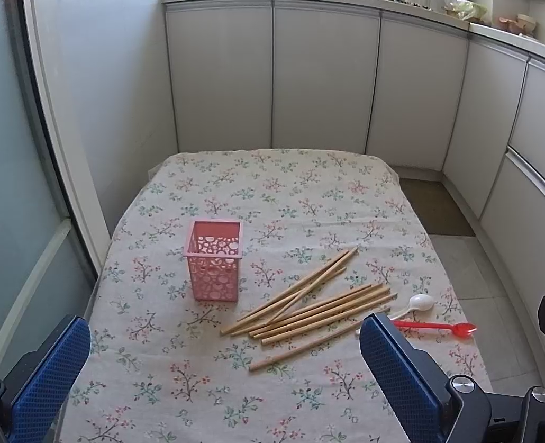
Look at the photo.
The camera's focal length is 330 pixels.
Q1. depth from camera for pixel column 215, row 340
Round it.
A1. 17 in

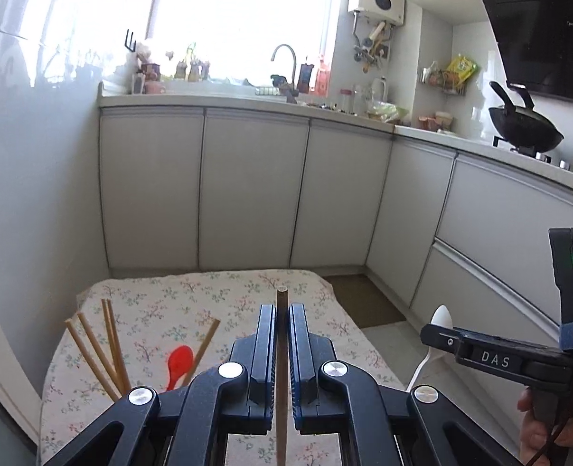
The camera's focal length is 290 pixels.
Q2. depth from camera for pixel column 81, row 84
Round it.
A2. 25 in

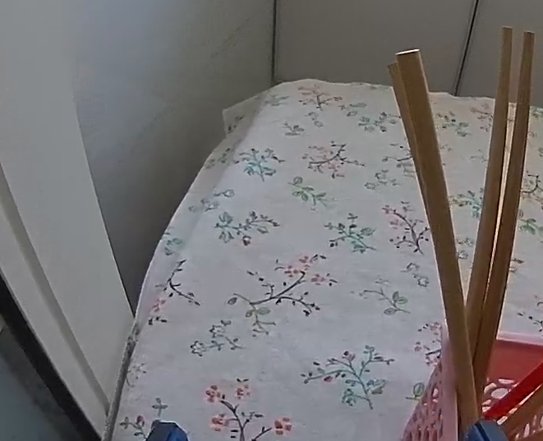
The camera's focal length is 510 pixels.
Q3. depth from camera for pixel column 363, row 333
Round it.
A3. 13 in

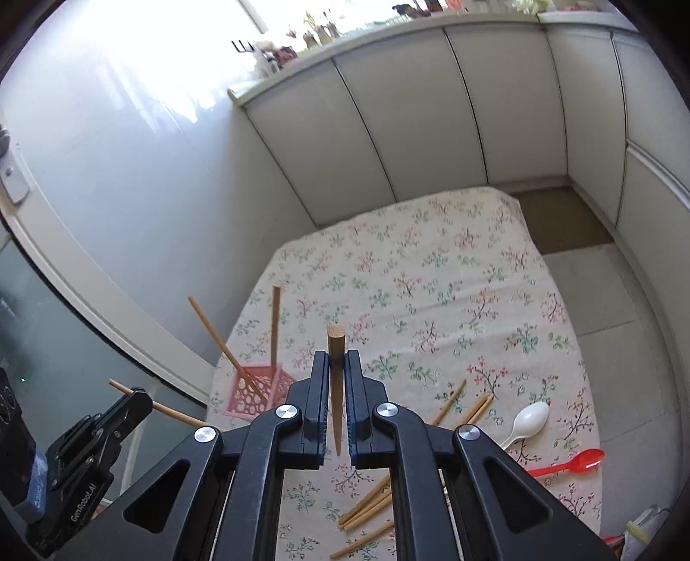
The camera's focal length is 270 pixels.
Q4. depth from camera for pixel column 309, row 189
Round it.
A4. 43 in

